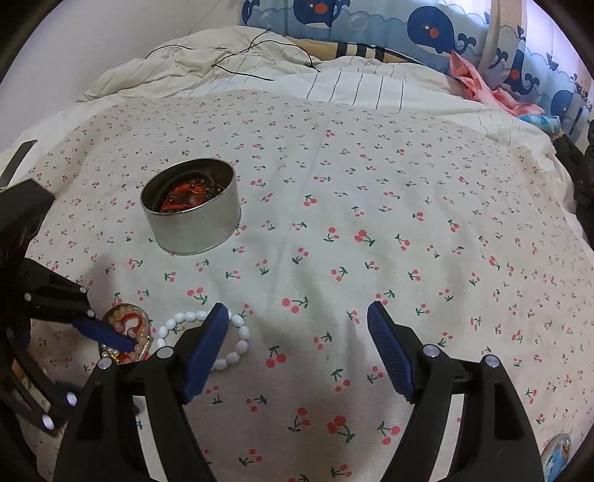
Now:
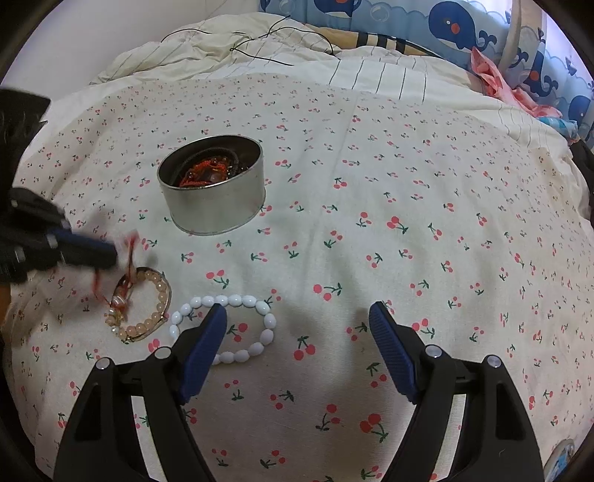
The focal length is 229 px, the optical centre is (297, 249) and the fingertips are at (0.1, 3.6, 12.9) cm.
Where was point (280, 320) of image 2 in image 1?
[253, 332]
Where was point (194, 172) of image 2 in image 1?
[174, 195]
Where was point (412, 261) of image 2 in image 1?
[378, 272]
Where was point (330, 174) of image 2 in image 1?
[301, 191]
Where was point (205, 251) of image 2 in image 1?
[186, 270]
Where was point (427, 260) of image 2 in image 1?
[394, 270]
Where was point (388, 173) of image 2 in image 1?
[358, 187]
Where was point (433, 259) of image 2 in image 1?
[400, 269]
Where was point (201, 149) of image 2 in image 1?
[180, 173]
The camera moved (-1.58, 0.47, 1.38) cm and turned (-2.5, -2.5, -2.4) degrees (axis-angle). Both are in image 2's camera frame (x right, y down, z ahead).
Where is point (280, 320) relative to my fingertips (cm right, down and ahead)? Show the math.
Match in image 1: (253, 332)
Lens distortion: too large to triangulate
Depth ≈ 13.9 cm
Right of the camera ≈ -1.1 cm
Down from the camera ≈ 4.5 cm
Offset = (right, down, depth) - fingertips = (-1.1, 4.5, 13.9) - (0.1, 3.6, 12.9) = (-1.2, 0.9, 1.0) cm
If I closed now, would that point be between the fingertips? maybe
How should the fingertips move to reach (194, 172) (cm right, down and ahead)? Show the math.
Match in image 1: (174, 195)
Lens distortion: too large to triangulate
Depth ≈ 20.1 cm
Right of the camera ≈ -10.2 cm
Down from the camera ≈ -7.6 cm
Offset = (right, down, depth) - fingertips = (-10.2, -7.6, 20.1) - (0.1, 3.6, 12.9) = (-10.3, -11.2, 7.2) cm
If I closed now, would that point be between the fingertips? no
